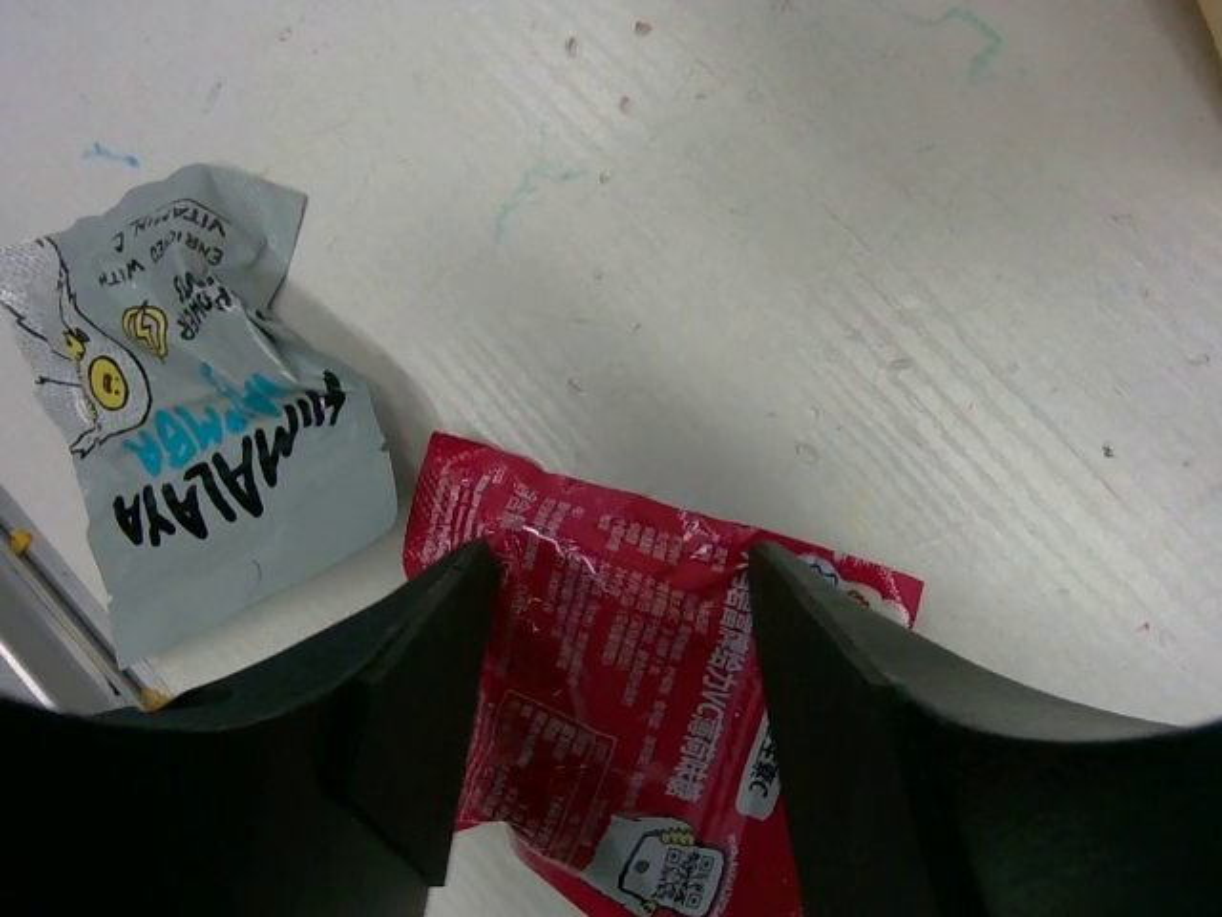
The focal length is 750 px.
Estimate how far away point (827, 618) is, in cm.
10.1
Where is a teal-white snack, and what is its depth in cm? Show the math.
Location: (231, 459)
Edge pixels: (132, 190), (266, 595)
Size in pixels = √((266 - 132)² + (595 - 190)²) = 427 px
Actual size ≈ 10.0 cm
Distance from the camera = focal length · actual size / size in pixels = 750 · 10.0 / 427 = 17.6 cm
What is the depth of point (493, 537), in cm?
14.2
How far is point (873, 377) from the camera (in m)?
0.146
